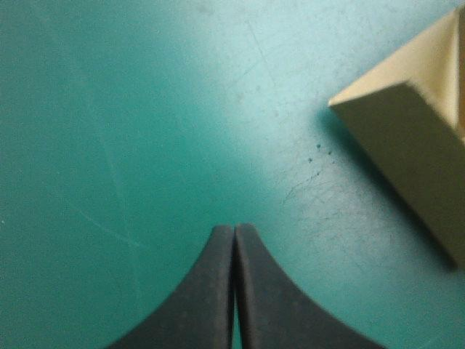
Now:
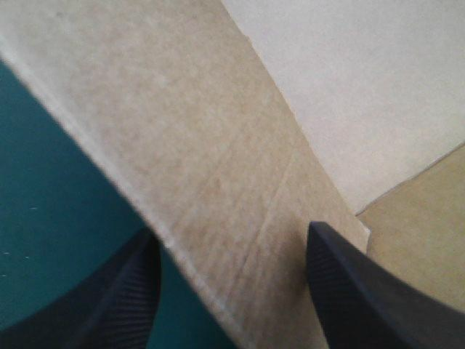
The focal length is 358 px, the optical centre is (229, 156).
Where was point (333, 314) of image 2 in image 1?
on the gripper
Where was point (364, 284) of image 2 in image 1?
on the gripper
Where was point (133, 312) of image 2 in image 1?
on the gripper
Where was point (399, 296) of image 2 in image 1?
on the gripper
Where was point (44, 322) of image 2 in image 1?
on the gripper
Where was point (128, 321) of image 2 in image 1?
on the gripper
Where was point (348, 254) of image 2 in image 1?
on the gripper
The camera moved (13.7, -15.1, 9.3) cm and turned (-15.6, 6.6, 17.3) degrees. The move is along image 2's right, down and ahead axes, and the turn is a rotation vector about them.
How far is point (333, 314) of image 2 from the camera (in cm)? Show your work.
In image 1: it moves with the camera, so can't triangulate
Depth ≈ 9.6 cm
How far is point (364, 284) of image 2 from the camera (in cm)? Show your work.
In image 1: it moves with the camera, so can't triangulate
Depth ≈ 7.9 cm
